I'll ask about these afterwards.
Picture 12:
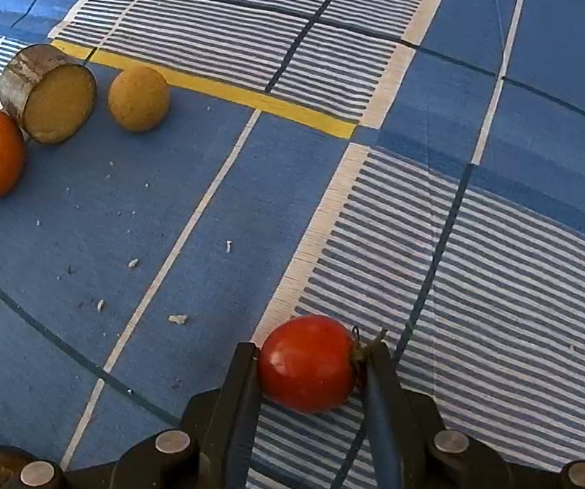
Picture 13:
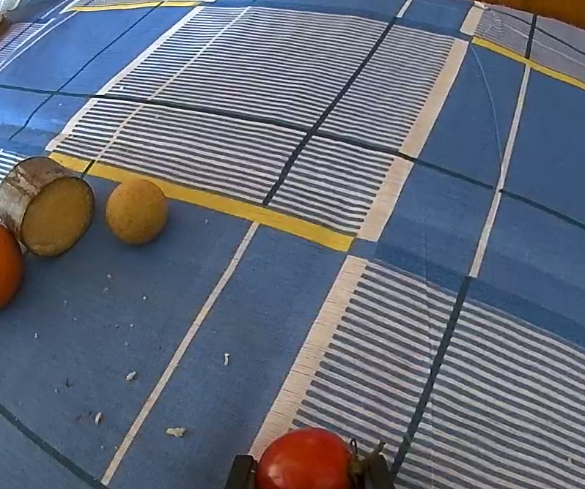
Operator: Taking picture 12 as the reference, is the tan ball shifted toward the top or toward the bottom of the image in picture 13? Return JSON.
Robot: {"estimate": "toward the bottom"}
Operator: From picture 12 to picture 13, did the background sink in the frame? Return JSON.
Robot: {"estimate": "yes"}
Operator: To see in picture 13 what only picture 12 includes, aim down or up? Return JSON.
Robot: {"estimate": "down"}
